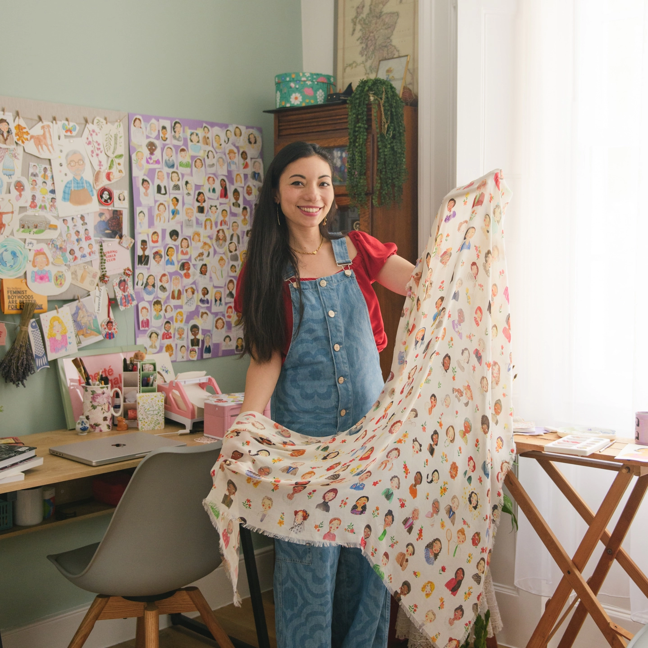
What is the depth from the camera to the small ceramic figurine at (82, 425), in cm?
252.9
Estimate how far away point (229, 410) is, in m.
2.51
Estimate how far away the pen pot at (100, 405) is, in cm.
253.7
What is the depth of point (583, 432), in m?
2.18
